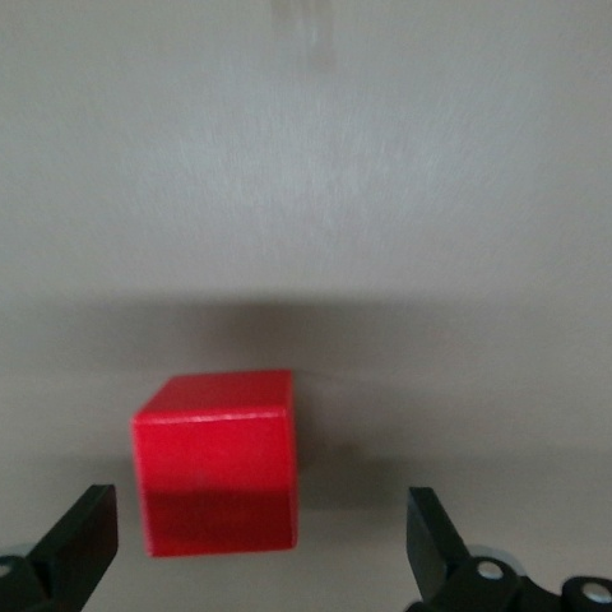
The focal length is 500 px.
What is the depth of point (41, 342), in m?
0.199
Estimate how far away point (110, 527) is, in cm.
14.6
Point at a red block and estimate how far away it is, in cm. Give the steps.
Pixel: (212, 439)
Edge pixels: (136, 467), (294, 459)
Apparent size = √((294 − 136)² + (467 − 459)²) = 158 px
Actual size ≈ 4.7 cm
Distance from the camera = focal length × actual size / apparent size = 500 × 4.7 / 158 = 14.9 cm
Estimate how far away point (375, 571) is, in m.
0.213
